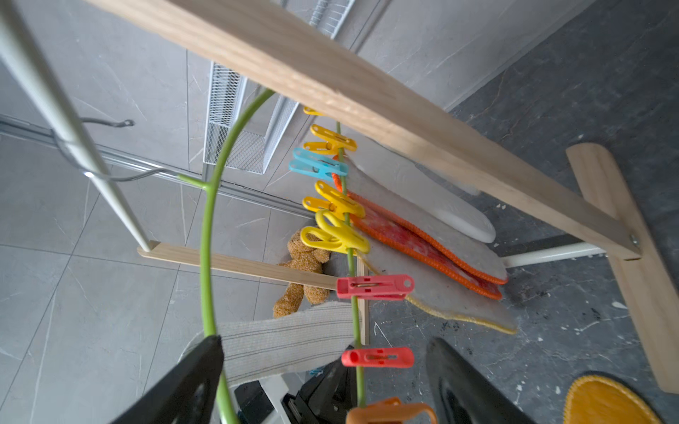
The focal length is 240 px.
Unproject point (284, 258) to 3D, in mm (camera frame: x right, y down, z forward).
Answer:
(-160, 158, 881)

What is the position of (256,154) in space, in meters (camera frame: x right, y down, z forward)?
(-0.166, -0.127, 0.555)

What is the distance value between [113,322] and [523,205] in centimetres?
87.1

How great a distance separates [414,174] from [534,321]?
0.720ft

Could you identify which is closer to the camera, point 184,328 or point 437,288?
point 437,288

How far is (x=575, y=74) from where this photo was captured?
302 mm

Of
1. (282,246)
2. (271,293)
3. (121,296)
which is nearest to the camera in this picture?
(121,296)

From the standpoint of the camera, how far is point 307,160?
0.224 metres

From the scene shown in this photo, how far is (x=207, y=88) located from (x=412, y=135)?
0.528 m

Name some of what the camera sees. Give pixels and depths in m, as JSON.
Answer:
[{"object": "empty red clip", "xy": [378, 358], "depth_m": 0.162}]

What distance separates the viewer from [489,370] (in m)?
0.314

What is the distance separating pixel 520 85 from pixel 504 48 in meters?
0.070

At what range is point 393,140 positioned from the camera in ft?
0.362

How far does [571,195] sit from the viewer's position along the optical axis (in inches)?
7.06

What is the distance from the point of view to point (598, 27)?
29.2 cm

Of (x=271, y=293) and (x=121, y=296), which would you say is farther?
(x=271, y=293)

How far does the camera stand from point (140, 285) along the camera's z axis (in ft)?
2.191

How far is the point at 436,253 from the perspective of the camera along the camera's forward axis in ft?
0.822
